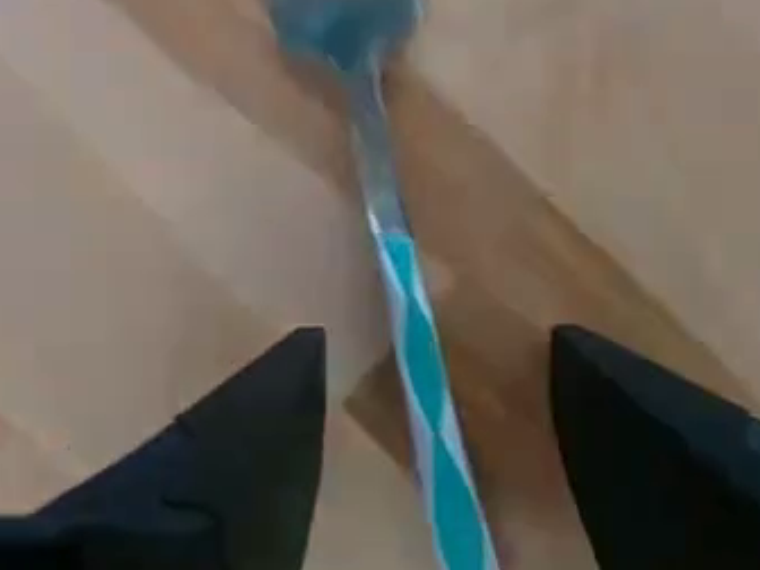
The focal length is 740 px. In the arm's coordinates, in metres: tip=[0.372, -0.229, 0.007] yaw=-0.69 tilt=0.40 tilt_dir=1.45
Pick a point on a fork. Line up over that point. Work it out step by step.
Fork: pixel (376, 175)
Going straight down, the gripper lands at: (468, 359)
Offset right in the picture: about -0.015 m
Offset up in the picture: about 0.029 m
Picture right, in the arm's axes = (cos(yaw), sin(yaw)) = (cos(-0.69), sin(-0.69)) = (0.771, -0.637)
Picture up, in the arm's axes = (-sin(yaw), cos(yaw)) = (0.637, 0.771)
Move = offset right * picture right + offset up * picture up = -0.015 * (0.771, -0.637) + 0.029 * (0.637, 0.771) = (0.007, 0.032) m
New position = tip + move = (0.372, -0.229) + (0.007, 0.032) = (0.379, -0.197) m
Length of the move = sqrt(0.007^2 + 0.032^2) = 0.033 m
Already lined up (within 0.02 m)? 0.033 >= 0.02, so no
